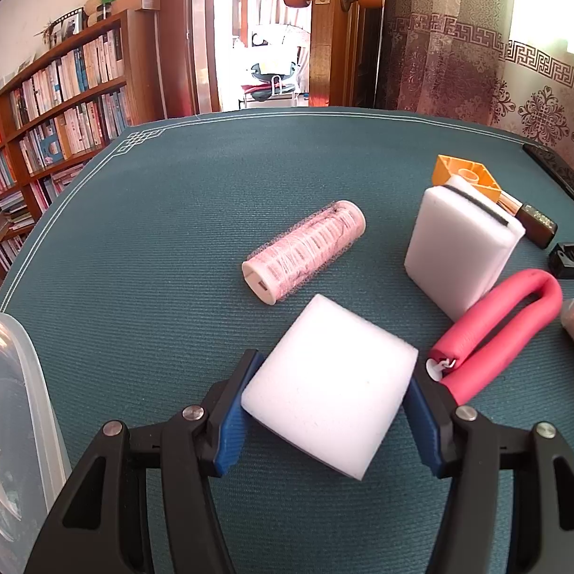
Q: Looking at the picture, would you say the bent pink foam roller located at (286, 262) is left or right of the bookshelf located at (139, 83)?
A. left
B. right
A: B
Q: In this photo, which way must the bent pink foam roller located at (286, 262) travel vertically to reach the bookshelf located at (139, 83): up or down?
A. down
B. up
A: B
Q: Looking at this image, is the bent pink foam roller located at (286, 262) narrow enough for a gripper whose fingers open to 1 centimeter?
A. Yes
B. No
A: B
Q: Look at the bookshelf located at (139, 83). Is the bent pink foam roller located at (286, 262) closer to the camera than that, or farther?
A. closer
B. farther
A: A
